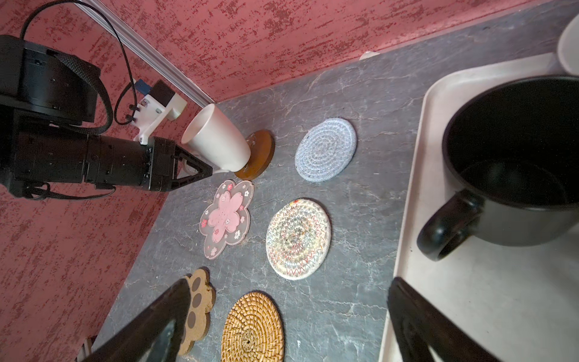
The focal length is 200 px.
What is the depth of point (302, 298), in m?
0.253
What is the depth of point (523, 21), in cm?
23.5
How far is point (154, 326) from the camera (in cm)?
7.2
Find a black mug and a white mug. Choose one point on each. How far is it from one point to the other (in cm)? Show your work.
Black mug: pixel (516, 157), depth: about 17.6 cm
White mug: pixel (216, 142), depth: about 33.0 cm
Offset in the image plane: about 31.6 cm
Depth offset = 33.0 - 17.6 = 15.4 cm
Total distance = sqrt(offset in the image plane^2 + depth offset^2) = sqrt(31.6^2 + 15.4^2) = 35.2 cm
